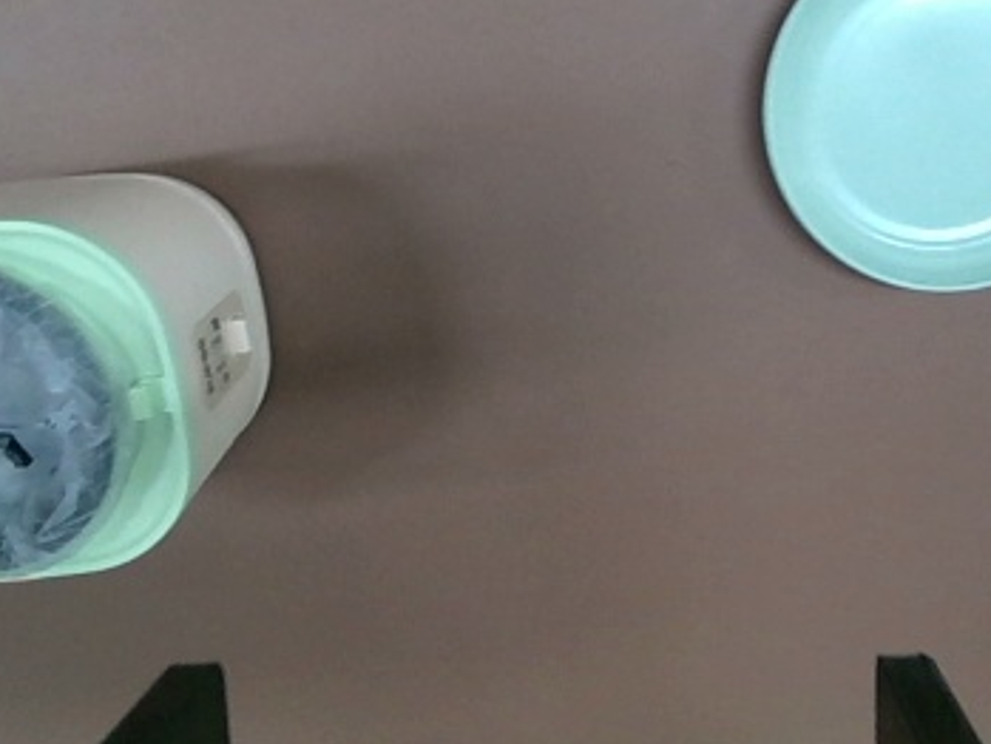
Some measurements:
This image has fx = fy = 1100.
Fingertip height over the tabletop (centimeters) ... 45.4
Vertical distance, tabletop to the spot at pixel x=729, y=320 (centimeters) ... 0.0
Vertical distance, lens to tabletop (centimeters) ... 58.9
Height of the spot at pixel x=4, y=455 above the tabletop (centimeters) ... 18.2
